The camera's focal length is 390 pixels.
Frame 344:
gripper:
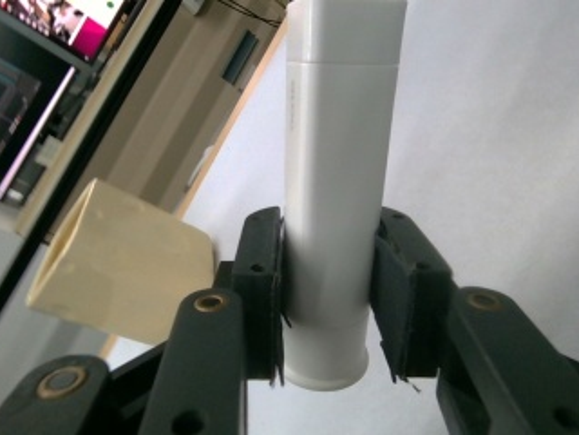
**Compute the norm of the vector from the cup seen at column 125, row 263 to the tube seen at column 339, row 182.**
214 mm

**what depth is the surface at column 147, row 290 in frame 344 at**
270 mm

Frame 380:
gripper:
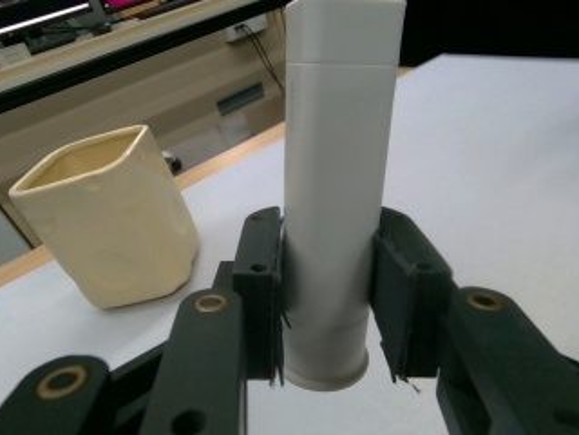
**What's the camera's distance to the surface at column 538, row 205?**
275 mm

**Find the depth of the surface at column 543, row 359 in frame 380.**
56 mm

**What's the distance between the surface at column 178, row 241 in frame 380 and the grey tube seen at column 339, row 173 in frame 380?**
225 mm

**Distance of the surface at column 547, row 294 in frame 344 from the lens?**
132 mm

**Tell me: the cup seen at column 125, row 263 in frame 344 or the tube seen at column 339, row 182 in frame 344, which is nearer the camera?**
The tube

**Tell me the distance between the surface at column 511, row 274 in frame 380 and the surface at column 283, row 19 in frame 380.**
1525 mm

